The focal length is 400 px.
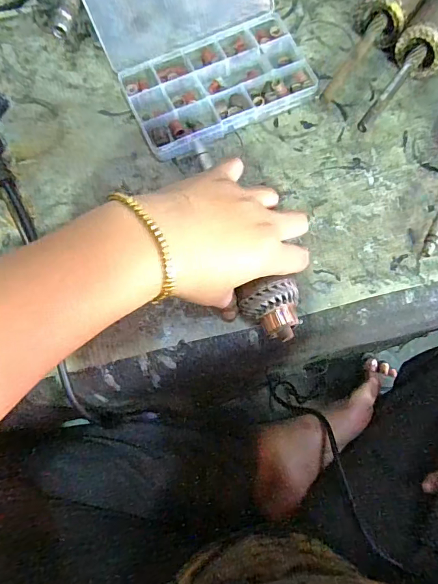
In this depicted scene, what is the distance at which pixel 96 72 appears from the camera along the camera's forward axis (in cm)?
42.9

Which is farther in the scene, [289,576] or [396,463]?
[396,463]

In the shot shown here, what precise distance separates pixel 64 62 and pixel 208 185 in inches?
10.85

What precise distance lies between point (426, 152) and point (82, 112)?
337mm

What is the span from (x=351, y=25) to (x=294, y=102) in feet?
0.402

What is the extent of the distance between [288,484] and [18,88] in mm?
508

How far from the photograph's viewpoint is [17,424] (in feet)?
1.297

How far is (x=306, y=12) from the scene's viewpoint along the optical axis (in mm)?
435

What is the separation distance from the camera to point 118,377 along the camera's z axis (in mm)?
349

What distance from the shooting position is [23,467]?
1.279 feet

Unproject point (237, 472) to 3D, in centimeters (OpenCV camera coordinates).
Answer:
(2.3, 21.3, 46.0)

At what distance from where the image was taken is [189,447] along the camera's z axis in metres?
0.463

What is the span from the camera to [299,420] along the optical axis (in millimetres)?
469

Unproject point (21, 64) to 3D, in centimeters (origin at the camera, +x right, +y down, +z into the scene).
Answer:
(-19.5, -22.6, 43.6)

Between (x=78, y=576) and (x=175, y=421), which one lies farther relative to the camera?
(x=175, y=421)

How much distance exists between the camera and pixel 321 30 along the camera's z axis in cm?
43.0

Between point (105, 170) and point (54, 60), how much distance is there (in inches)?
5.38

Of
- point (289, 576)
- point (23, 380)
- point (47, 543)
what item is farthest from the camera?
point (47, 543)

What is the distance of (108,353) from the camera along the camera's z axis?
343mm

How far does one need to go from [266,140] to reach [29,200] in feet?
0.751

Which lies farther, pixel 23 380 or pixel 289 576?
pixel 289 576

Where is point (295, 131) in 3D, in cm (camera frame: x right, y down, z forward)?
(7.6, -15.4, 39.5)

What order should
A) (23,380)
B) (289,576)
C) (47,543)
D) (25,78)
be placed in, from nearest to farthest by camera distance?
(23,380) → (289,576) → (47,543) → (25,78)
